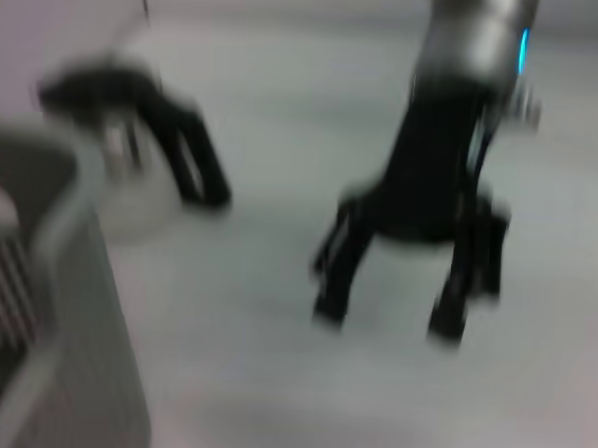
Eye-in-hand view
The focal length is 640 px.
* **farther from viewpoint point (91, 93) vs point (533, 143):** Point (533, 143).
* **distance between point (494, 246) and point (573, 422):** 0.140 m.
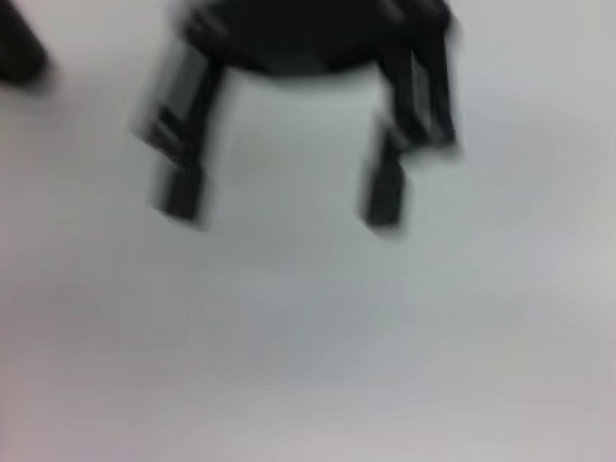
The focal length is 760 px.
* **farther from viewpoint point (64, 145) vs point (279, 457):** Point (64, 145).
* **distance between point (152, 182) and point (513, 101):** 0.219 m.
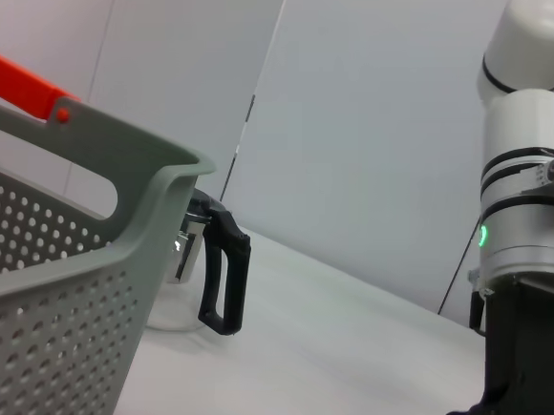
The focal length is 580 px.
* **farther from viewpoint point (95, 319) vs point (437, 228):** Point (437, 228).
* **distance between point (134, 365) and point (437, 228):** 0.545 m.
